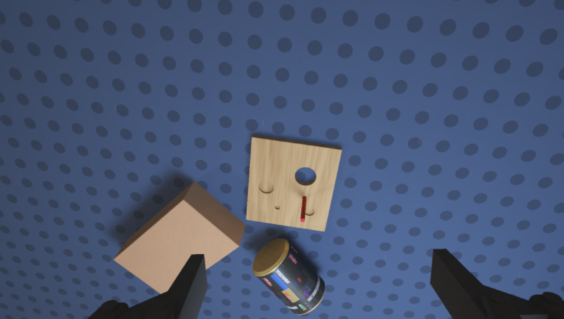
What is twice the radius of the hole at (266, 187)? 2.4 centimeters
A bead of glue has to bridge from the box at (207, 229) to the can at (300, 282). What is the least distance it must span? 4.6 centimeters
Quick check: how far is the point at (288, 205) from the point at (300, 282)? 12.2 centimeters
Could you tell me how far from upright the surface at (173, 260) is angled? 90°
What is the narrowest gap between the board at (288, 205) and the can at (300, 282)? 2.4 centimeters
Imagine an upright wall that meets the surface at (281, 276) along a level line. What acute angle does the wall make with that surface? 69°
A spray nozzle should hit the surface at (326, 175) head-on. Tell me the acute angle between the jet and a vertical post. 0°
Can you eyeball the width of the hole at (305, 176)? 3.2 centimeters
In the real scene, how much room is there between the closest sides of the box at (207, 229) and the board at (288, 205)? 1.4 centimeters
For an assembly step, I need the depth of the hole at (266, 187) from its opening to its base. 0.4 centimeters
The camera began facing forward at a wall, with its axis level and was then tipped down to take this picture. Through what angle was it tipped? 61°
